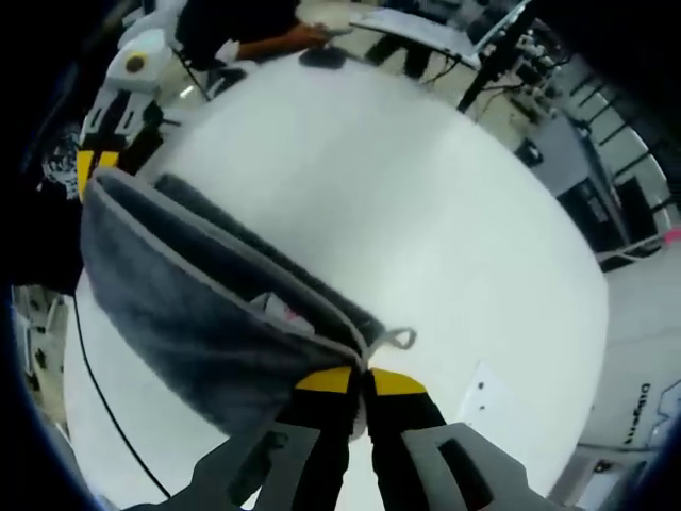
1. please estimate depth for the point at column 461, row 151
That's 0.318 metres.
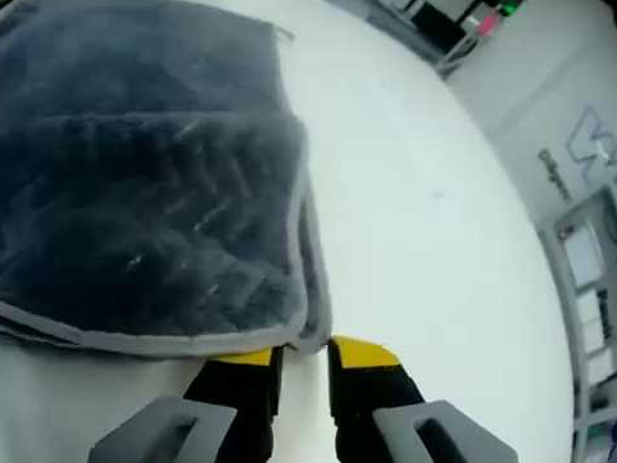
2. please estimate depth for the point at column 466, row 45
That's 1.808 metres.
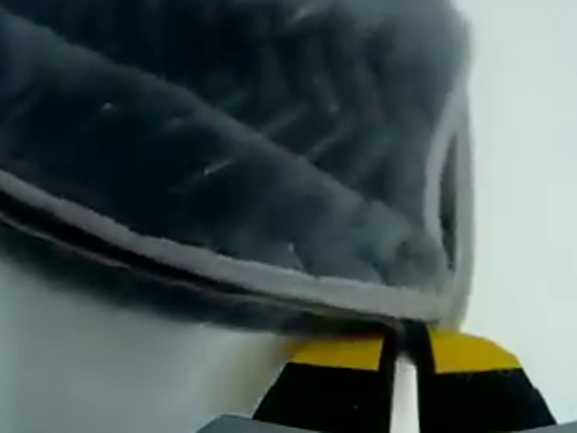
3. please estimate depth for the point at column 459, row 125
That's 0.141 metres.
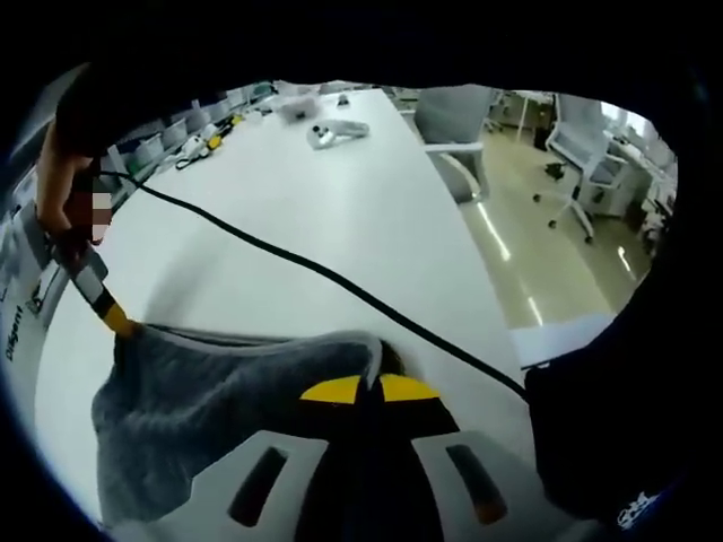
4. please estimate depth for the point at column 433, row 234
That's 0.231 metres.
